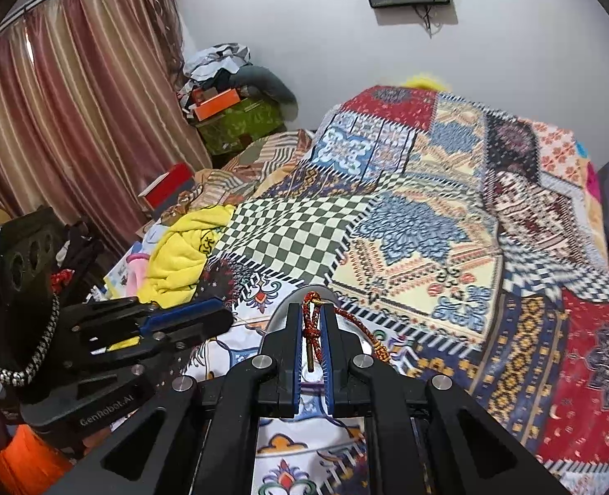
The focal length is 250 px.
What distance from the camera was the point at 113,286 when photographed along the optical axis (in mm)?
753

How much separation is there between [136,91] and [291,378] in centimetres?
201.5

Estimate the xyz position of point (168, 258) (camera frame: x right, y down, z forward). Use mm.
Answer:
(-296, 24, 496)

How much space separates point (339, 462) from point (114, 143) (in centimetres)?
193.4

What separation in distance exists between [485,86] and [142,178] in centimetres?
213.3

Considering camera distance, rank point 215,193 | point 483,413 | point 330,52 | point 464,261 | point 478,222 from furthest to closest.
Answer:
point 330,52 > point 215,193 > point 478,222 > point 464,261 > point 483,413

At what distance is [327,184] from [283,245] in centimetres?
24.3

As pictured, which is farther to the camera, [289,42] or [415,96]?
[289,42]

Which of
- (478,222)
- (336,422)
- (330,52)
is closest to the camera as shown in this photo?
(336,422)

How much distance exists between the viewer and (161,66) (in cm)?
129.3

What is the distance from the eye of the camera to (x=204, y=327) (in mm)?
132

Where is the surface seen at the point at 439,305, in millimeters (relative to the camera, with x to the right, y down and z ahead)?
(120, 52, 200)

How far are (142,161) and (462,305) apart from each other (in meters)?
1.899

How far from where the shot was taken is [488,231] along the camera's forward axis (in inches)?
10.69

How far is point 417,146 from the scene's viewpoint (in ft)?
1.637

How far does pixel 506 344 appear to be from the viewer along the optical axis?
0.504 ft

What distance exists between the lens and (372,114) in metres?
0.554

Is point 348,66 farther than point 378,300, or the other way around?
point 348,66

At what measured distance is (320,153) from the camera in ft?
1.748

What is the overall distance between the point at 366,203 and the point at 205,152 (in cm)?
171.2

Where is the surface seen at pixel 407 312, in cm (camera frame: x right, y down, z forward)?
(9.1, 5.7, 20.6)

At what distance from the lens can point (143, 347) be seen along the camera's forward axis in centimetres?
10.0

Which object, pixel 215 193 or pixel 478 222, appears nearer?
pixel 478 222
